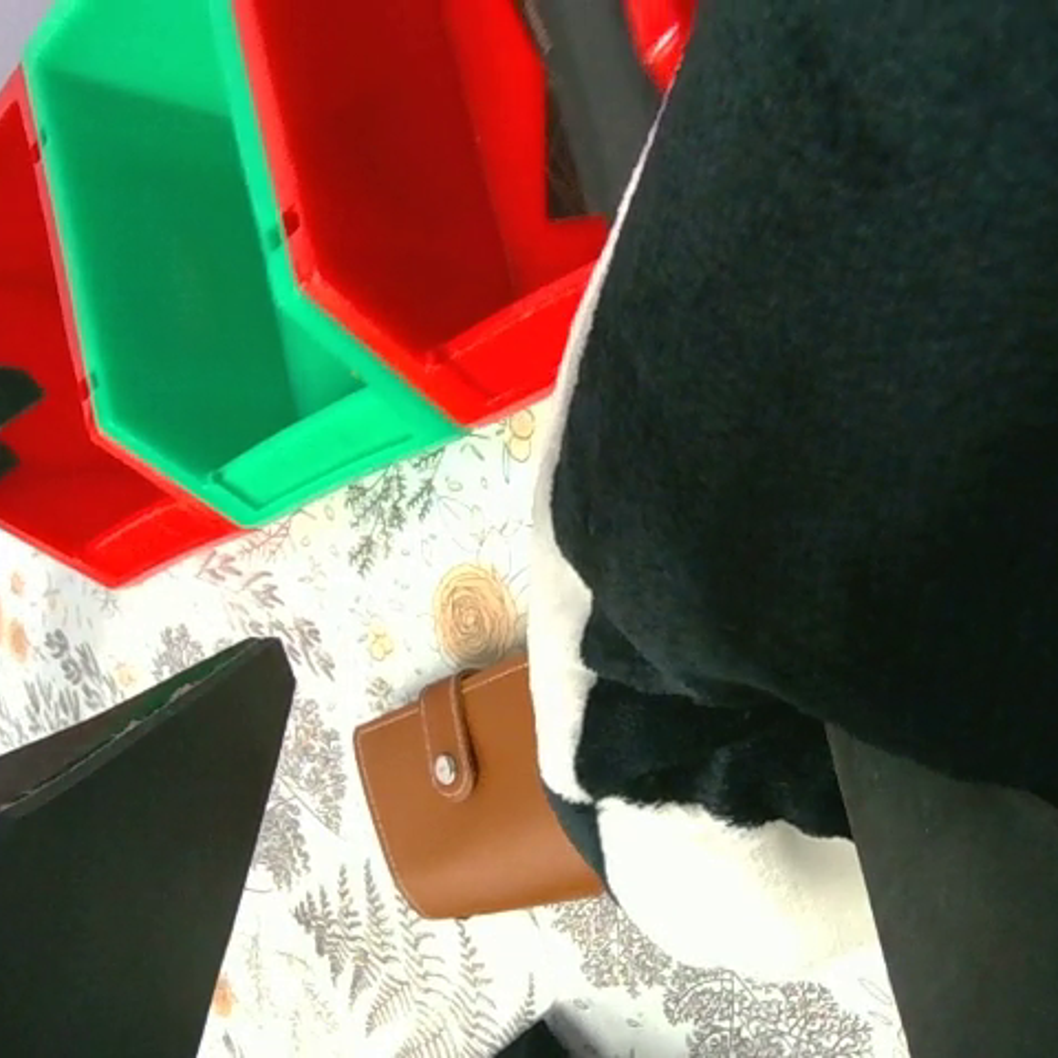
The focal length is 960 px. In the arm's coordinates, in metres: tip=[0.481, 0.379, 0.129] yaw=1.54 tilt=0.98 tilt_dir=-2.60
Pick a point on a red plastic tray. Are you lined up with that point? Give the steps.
Red plastic tray: pixel (78, 501)
Going straight down, the gripper lands at: (856, 574)
Offset right in the image ≈ -0.332 m
Offset up in the image ≈ 0.010 m
Image right, in the arm's axes = (cos(yaw), sin(yaw)) = (cos(1.54), sin(1.54)) = (0.031, 1.000)
Image up, in the arm's axes = (-sin(yaw), cos(yaw)) = (-1.000, 0.031)
Move = offset right * image right + offset up * image up = -0.332 * (0.031, 1.000) + 0.010 * (-1.000, 0.031) = (-0.020, -0.332) m
Goal = tip + move = (0.481, 0.379) + (-0.020, -0.332) = (0.461, 0.047) m
Length of the move = sqrt((-0.020)^2 + (-0.332)^2) = 0.333 m
Lined up (within 0.02 m)? 0.333 >= 0.02, so no
